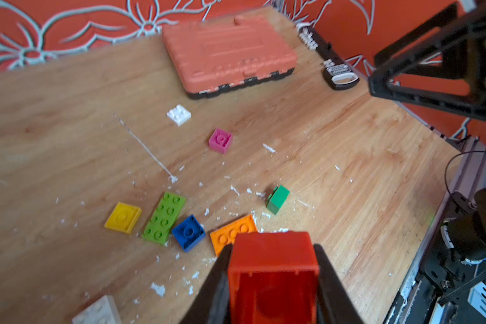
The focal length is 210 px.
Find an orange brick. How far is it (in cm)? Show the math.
Location: (223, 237)
Opposite edges: (213, 245), (254, 224)
Span in pixels = √((254 − 213)² + (245 − 224)²) = 46 px
Real span ≈ 6.4 cm
Distance from the camera = focal length × real span / span in pixels = 210 × 6.4 / 46 = 29.2 cm
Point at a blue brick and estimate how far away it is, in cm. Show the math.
Location: (188, 232)
Opposite edges: (181, 222), (197, 244)
Span in pixels = √((197 − 181)² + (244 − 222)²) = 27 px
Real span ≈ 3.6 cm
Distance from the camera = focal length × real span / span in pixels = 210 × 3.6 / 27 = 28.0 cm
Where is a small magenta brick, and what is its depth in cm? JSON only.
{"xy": [219, 142], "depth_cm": 38.1}
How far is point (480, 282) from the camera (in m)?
0.346
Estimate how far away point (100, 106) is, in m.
0.399
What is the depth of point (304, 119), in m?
0.480
